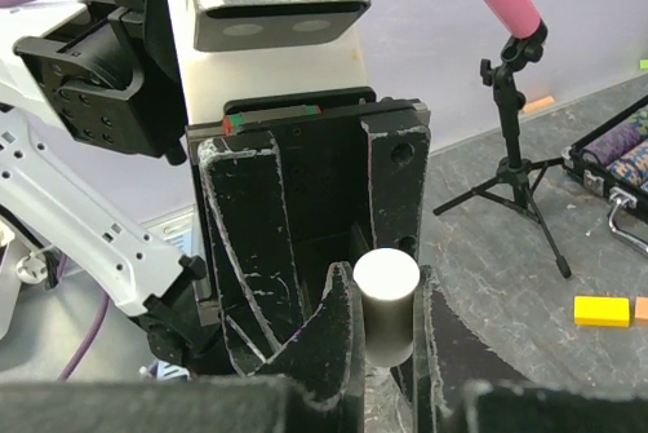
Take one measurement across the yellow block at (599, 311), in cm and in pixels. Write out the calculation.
True span ≈ 5.0 cm
Opposite edges: (574, 310), (630, 313)
Apparent span = √((630 - 574)² + (313 - 310)²) = 56 px
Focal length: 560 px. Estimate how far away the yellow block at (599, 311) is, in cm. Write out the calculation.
Distance from the camera = focal length · true span / apparent span = 560 · 5.0 / 56 = 50.0 cm
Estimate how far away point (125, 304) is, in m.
0.48
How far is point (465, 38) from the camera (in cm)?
78.0
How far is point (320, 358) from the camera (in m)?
0.08
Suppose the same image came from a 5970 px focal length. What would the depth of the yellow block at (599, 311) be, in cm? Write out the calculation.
Distance from the camera = focal length · true span / apparent span = 5970 · 5.0 / 56 = 533.0 cm
